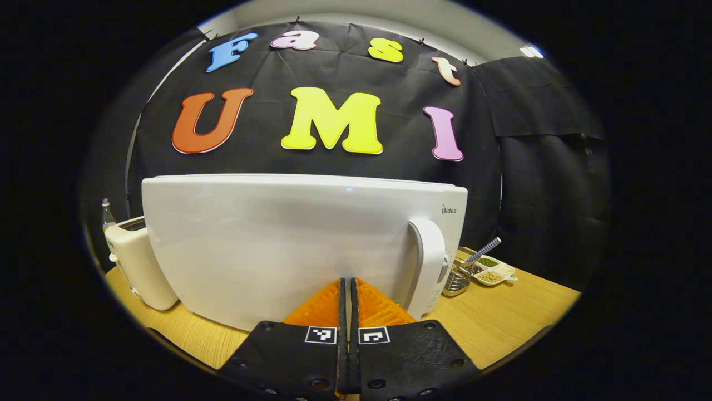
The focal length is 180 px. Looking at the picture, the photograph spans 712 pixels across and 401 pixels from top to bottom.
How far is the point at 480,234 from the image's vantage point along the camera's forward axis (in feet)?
2.263

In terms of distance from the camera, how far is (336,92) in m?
0.534

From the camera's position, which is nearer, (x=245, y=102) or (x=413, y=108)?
(x=245, y=102)

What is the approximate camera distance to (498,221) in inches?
28.23

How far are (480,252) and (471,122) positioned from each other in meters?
0.769

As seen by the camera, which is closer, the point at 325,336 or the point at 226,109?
the point at 325,336

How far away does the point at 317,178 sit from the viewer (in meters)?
0.134

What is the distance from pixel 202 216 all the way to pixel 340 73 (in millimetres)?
732

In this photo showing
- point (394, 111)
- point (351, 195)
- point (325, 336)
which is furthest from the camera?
point (394, 111)

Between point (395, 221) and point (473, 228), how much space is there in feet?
2.435

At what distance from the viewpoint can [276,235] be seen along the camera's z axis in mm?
131

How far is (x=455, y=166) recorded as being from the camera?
638 millimetres

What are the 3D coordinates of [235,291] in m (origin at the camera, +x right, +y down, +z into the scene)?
(-0.116, 0.099, 0.127)

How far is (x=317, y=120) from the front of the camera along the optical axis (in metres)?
0.523

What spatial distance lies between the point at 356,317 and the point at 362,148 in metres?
0.559

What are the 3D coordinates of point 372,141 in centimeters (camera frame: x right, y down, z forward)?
(7.0, -23.8, 57.3)

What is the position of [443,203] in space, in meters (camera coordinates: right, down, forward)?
(0.093, 0.000, 0.166)

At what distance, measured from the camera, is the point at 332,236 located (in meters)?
0.141

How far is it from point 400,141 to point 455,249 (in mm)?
513

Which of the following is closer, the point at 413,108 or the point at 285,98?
the point at 285,98

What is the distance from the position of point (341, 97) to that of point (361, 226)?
605 millimetres

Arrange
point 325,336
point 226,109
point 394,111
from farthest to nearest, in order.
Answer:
point 394,111
point 226,109
point 325,336

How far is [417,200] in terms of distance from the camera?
6.13 inches
